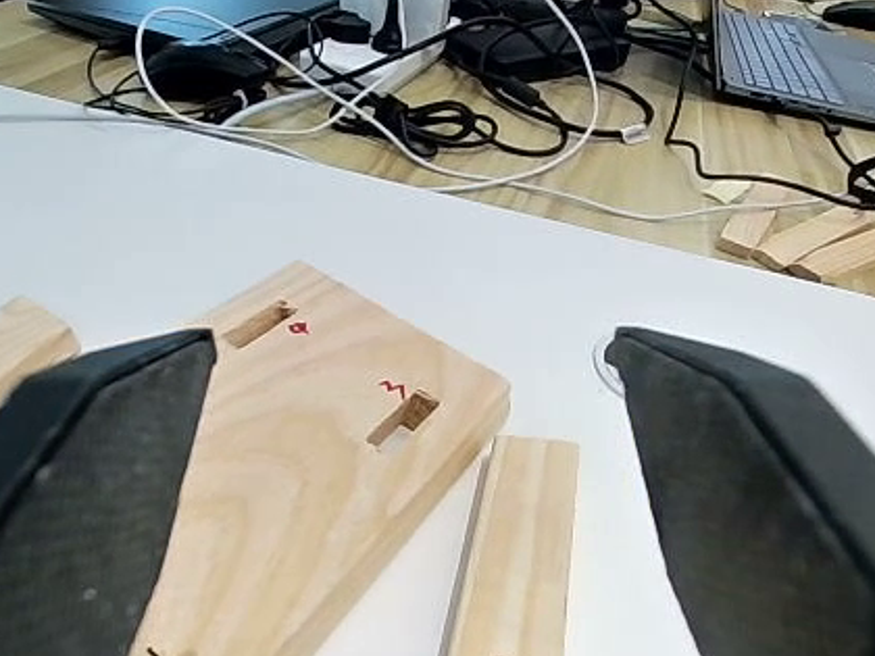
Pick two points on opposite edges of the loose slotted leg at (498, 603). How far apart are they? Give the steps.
Actual span ≈ 3.5 cm
Edge pixels: (461, 601), (565, 609)
Apparent span = √((565 − 461)² + (609 − 601)²) = 104 px
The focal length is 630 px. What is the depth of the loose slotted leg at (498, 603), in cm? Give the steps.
Depth = focal length × actual span / apparent span = 630 × 3.5 / 104 = 21.2 cm
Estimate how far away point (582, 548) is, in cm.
25.3
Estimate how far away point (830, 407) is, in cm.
6.9
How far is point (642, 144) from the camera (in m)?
0.570
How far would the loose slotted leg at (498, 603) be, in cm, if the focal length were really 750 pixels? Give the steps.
Depth = focal length × actual span / apparent span = 750 × 3.5 / 104 = 25.2 cm
